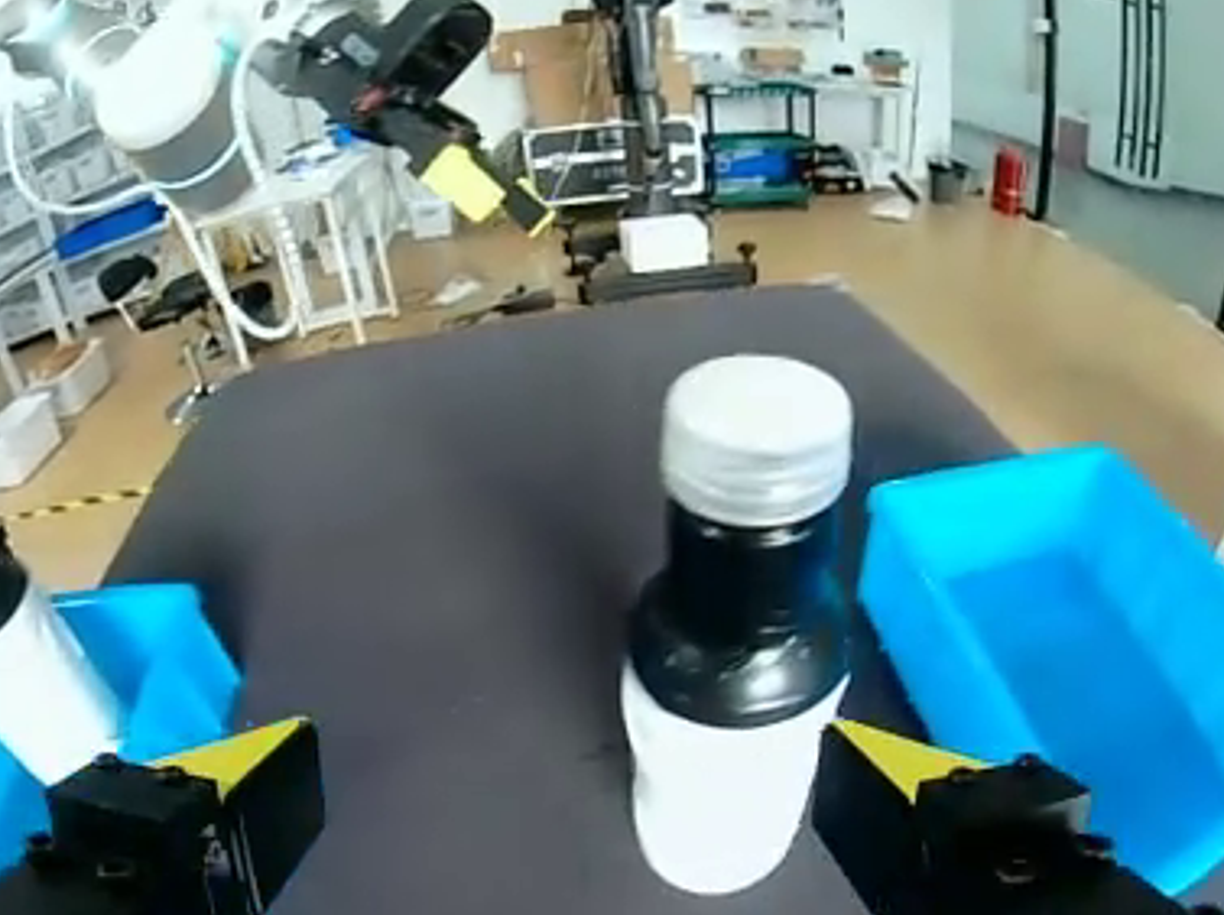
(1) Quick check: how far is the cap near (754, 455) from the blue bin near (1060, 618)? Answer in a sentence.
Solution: Measured point to point, the cap near (754, 455) and the blue bin near (1060, 618) are 297 mm apart.
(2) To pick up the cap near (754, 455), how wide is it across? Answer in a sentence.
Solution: To grasp the cap near (754, 455), the gripper must open about 38 mm.
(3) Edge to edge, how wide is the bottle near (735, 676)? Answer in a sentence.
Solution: The bottle near (735, 676) is approximately 55 mm in width.
